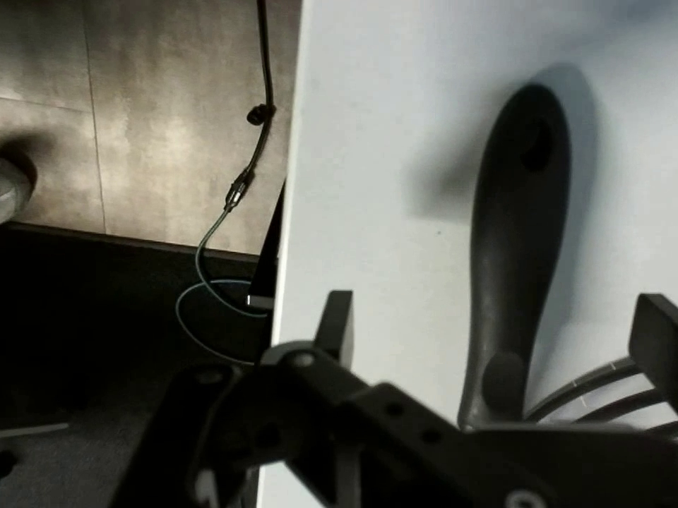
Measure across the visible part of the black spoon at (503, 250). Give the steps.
Real span: about 2.8 cm
Opposite edges: (471, 246), (558, 258)
Span in pixels = sqrt((558 - 471)^2 + (258 - 246)^2) = 88 px
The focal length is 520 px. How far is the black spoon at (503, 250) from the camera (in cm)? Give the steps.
Distance from the camera = focal length * real span / span in pixels = 520 * 2.8 / 88 = 16.5 cm
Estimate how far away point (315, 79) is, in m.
0.149
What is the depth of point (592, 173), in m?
0.172
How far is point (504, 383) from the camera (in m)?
0.177
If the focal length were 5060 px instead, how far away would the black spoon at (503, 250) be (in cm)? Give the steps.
Distance from the camera = focal length * real span / span in pixels = 5060 * 2.8 / 88 = 161.0 cm
